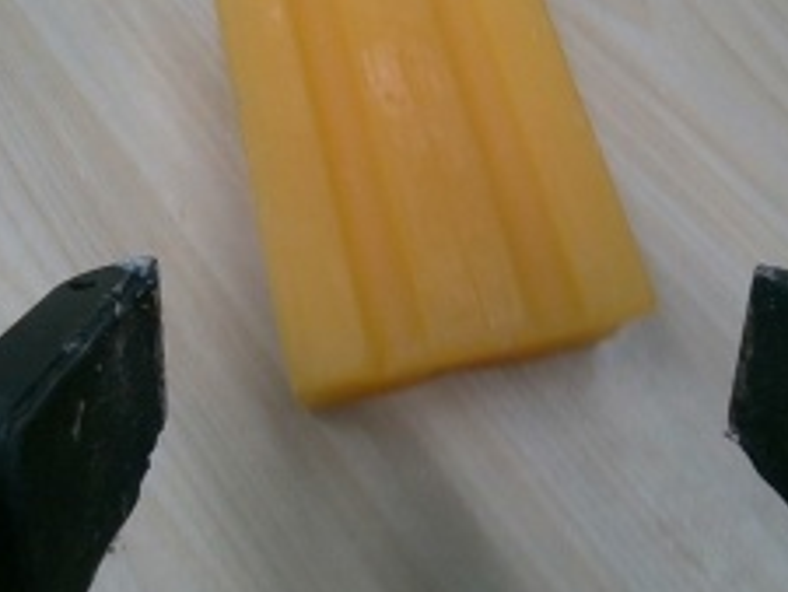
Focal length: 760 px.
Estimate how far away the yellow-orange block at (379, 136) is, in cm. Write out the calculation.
Physical size ≈ 6.9 cm
Edge pixels: (252, 167), (572, 89)
Size in pixels = √((572 - 252)² + (167 - 89)²) = 329 px
Depth = focal length · physical size / size in pixels = 760 · 6.9 / 329 = 15.9 cm
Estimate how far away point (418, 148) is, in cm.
15.3
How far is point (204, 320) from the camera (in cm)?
16.8
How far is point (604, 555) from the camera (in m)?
0.16
